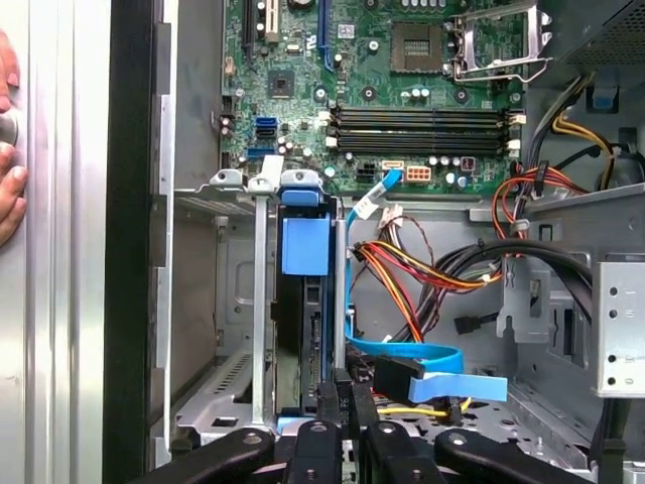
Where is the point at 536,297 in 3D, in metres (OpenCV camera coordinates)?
(0.152, 0.036, 0.281)

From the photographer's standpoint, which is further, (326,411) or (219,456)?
(326,411)

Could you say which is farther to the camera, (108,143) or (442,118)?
(442,118)

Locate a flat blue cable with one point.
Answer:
[432,369]

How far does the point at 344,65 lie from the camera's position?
32.7cm

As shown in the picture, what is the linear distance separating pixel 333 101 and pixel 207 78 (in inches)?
3.85

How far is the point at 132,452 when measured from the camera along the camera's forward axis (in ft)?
0.561

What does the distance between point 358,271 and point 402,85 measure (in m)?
0.158

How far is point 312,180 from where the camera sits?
183 millimetres

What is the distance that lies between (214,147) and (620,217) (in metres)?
0.275

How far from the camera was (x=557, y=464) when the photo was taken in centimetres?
19.8

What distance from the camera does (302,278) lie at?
18.9cm

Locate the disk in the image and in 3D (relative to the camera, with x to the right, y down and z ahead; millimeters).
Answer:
(312,313), at (-5, 31, 190)

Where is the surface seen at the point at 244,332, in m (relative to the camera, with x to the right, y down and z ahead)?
(-0.067, 0.073, 0.342)

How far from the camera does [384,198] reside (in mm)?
334

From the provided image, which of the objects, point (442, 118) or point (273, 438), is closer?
point (273, 438)

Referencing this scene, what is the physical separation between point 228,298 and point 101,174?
0.515ft

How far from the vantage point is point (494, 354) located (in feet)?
1.111

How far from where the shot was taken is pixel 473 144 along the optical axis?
12.51 inches
